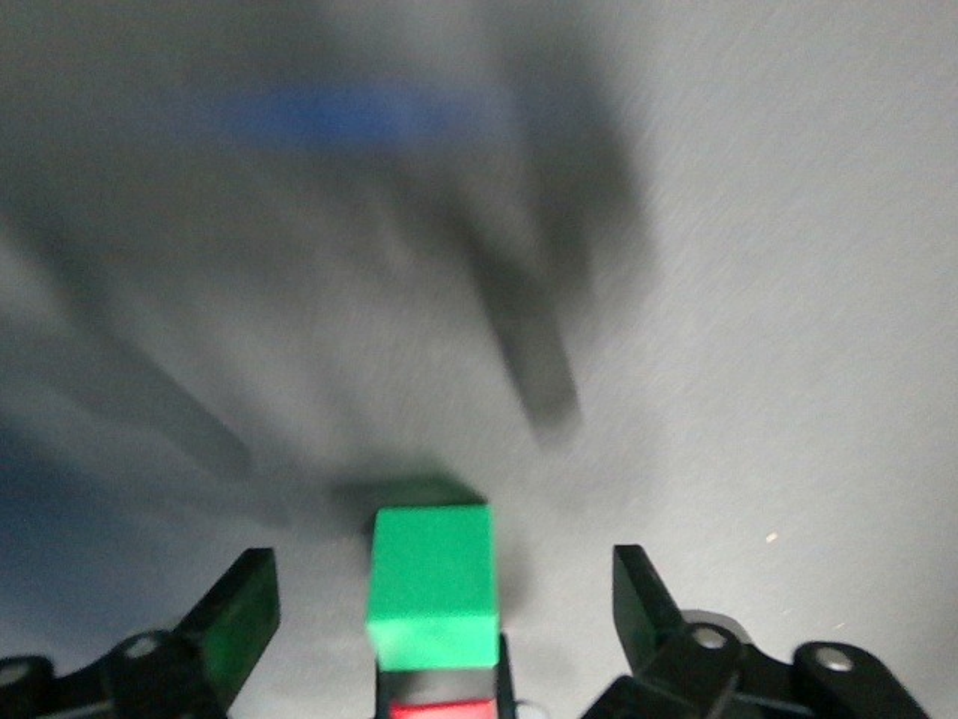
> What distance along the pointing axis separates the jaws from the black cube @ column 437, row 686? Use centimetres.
2.1 cm
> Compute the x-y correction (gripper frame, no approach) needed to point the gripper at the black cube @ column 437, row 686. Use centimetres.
left 0.5 cm / down 4.5 cm
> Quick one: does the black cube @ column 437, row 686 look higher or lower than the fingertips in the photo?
lower
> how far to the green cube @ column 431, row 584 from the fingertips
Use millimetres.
15 mm
